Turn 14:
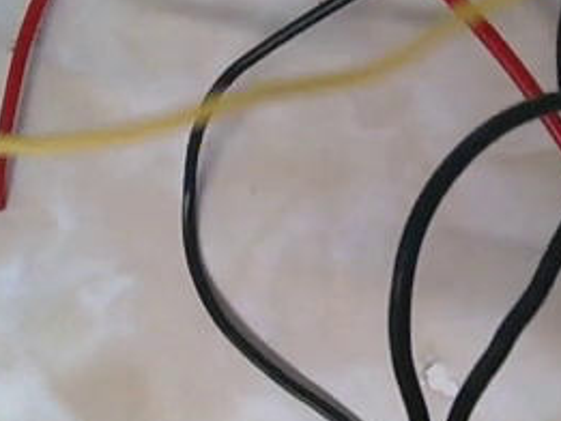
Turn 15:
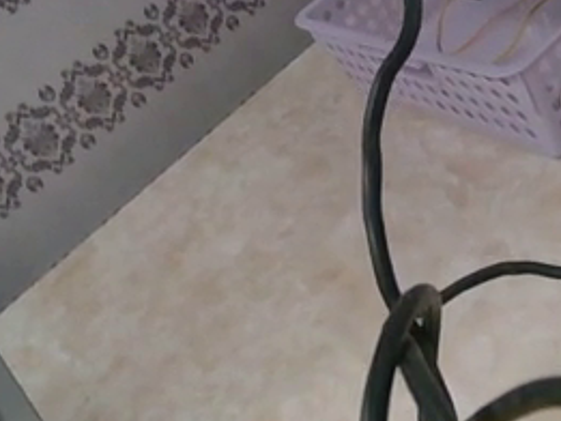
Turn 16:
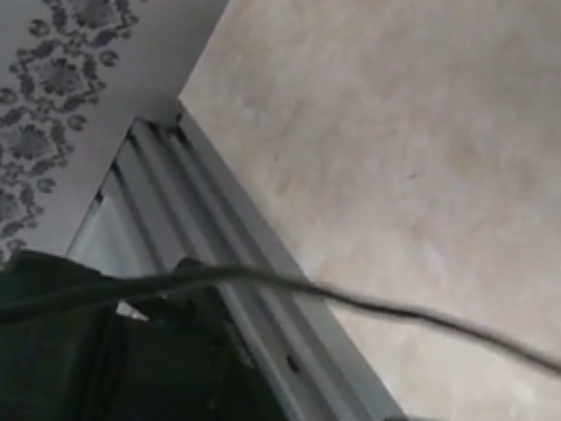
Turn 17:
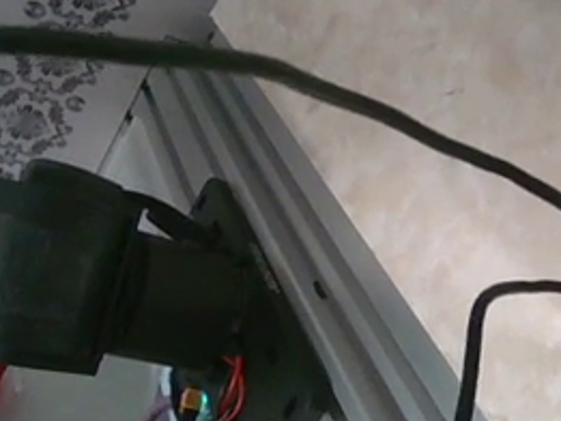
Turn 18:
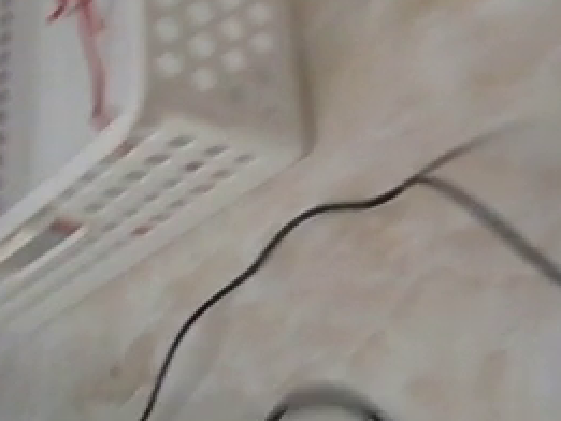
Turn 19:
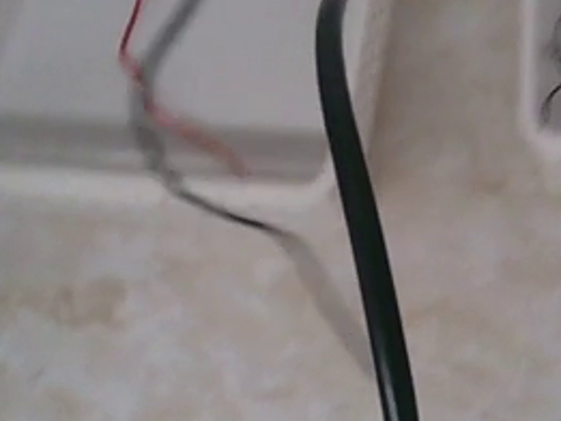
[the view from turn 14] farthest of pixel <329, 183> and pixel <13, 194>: Pixel <13, 194>.
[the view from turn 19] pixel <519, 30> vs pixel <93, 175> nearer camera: Pixel <93, 175>.
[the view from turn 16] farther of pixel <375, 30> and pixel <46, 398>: Pixel <375, 30>.
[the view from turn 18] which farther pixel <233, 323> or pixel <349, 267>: Pixel <233, 323>.
